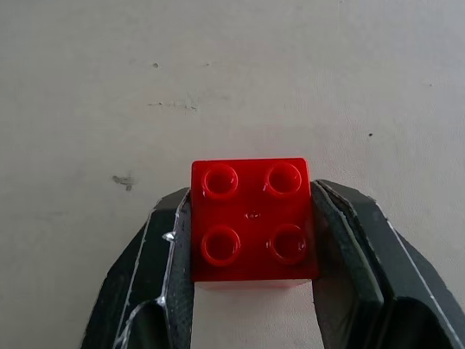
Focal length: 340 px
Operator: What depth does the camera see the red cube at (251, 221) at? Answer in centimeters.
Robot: 8 cm.
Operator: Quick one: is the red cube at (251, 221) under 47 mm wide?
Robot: Yes.
